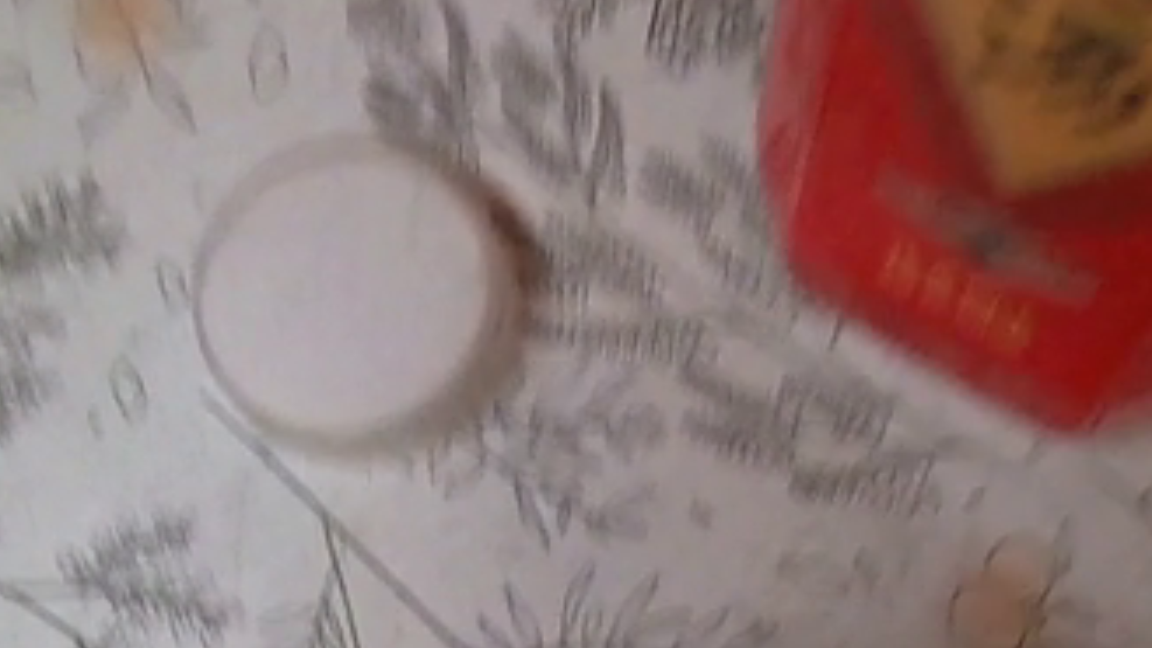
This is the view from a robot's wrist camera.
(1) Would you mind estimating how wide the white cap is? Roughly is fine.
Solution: Roughly 39 millimetres.
